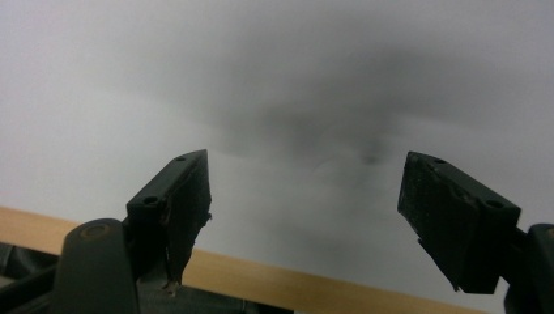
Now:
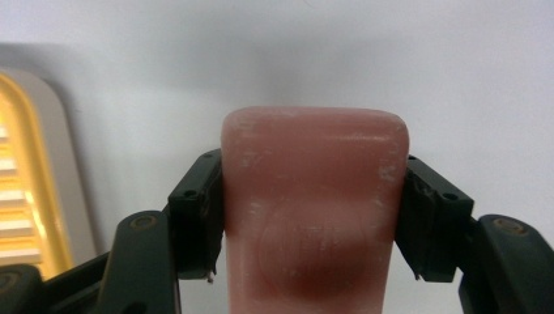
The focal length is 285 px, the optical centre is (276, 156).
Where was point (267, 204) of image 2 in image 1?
moved
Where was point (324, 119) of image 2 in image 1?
moved
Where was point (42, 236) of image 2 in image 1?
out of view
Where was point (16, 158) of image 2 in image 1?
out of view
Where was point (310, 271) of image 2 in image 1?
moved
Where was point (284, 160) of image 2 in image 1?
moved
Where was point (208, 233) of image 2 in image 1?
on the gripper
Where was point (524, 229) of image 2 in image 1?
on the gripper
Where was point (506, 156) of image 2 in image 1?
out of view
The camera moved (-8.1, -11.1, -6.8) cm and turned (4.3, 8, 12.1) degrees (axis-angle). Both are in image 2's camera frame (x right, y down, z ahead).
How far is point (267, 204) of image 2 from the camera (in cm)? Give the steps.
Match in image 1: it moved, so can't triangulate
Estimated depth ~ 6.8 cm
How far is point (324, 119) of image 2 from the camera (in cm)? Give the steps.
Match in image 1: it moved, so can't triangulate
Estimated depth ~ 6.5 cm
